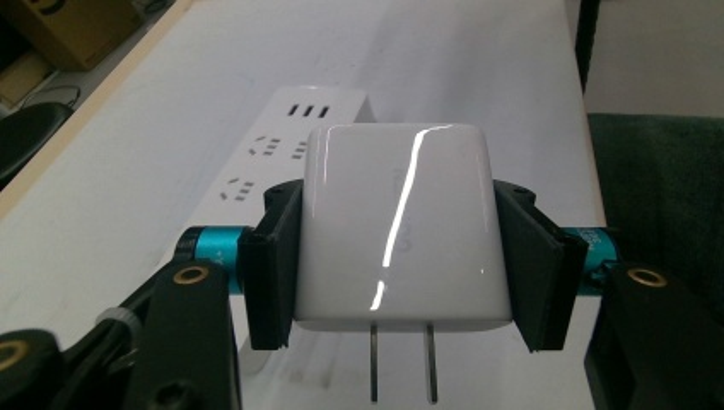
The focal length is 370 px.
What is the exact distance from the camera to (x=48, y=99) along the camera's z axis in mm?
2096

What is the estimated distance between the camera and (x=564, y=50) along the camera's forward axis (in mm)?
311

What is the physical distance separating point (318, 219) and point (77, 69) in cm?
289.0

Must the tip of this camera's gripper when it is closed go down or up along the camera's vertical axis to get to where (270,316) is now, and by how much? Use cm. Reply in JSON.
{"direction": "down", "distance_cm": 1.7}

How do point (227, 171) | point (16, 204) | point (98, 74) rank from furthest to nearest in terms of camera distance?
point (98, 74) > point (16, 204) > point (227, 171)

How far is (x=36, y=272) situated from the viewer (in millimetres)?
303

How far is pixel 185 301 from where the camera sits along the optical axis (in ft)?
0.212

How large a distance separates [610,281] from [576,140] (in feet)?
0.719

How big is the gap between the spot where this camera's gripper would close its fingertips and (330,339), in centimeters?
12.6

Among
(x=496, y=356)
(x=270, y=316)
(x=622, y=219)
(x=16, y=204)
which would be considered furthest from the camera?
(x=16, y=204)

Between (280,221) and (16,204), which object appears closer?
(280,221)

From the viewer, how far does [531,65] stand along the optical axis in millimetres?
309

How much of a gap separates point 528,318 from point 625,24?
4.864ft

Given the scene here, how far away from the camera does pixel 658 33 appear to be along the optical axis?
3.664ft

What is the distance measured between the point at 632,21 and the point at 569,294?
1.498 metres

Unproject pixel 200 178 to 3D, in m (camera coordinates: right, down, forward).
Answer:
(-0.141, -0.023, 0.323)

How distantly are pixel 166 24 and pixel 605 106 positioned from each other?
107.5 centimetres

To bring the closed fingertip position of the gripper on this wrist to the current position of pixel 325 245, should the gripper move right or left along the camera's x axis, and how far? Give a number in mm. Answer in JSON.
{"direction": "left", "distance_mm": 19}

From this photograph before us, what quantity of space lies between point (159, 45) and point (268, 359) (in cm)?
48.0

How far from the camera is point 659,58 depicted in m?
1.058

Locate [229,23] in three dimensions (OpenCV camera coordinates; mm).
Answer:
(-178, -244, 494)

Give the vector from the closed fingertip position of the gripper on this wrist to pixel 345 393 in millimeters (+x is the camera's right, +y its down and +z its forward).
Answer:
(-18, 93, 82)

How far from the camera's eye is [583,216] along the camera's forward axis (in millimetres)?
223

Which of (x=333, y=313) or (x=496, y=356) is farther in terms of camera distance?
(x=496, y=356)

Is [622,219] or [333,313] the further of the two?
[622,219]

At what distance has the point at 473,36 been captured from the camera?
35.1 centimetres

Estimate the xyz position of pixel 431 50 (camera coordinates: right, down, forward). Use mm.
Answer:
(66, -148, 353)
